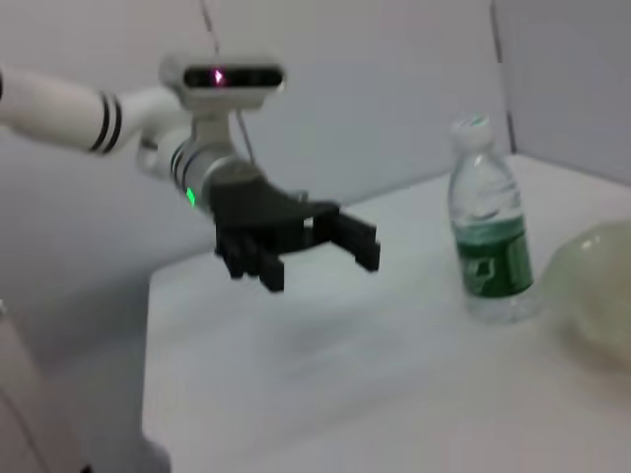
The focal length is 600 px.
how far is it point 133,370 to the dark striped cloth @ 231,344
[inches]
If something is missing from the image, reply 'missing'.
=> missing
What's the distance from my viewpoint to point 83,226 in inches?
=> ~32.9 inches
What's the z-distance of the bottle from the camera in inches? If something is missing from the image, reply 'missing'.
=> ~19.3 inches
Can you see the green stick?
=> No
